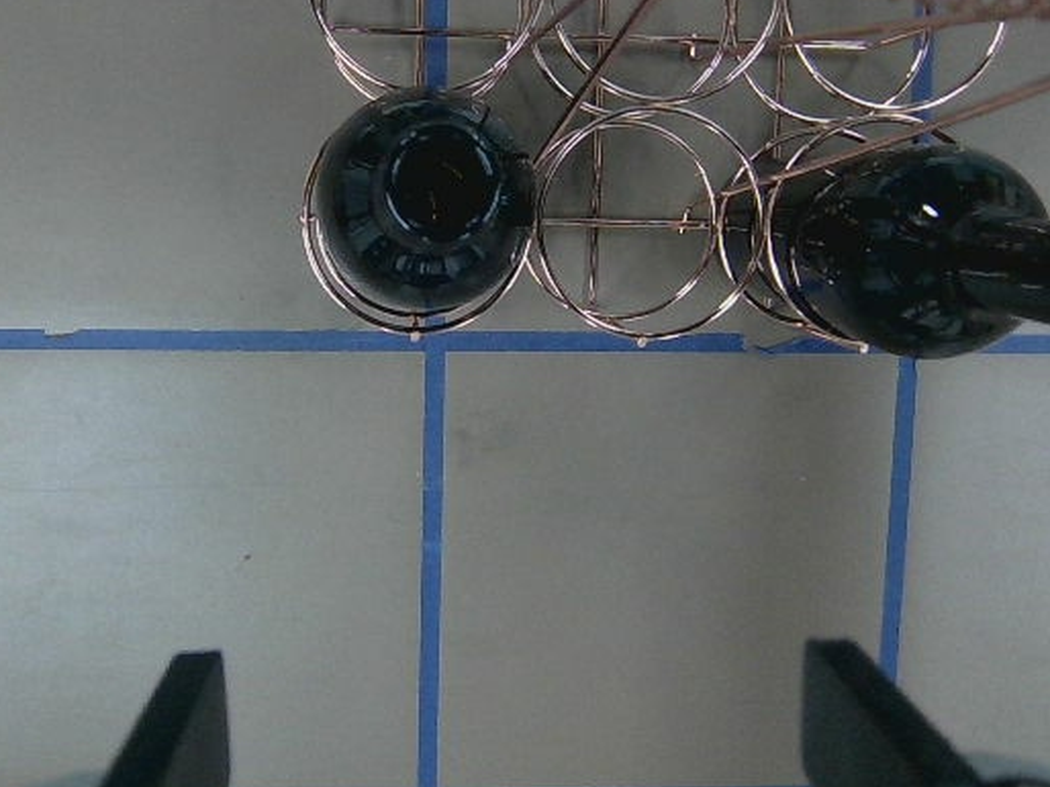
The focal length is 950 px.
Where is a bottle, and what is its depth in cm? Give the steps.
Pixel: (421, 174)
Edges: (313, 202), (532, 202)
Size in pixels = 532 - 313 = 219 px
Real size ~ 7.0 cm
Distance = focal length * real size / size in pixels = 950 * 7.0 / 219 = 30.4 cm
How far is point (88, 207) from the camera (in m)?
0.457
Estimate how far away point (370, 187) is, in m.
0.289
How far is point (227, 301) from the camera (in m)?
0.463
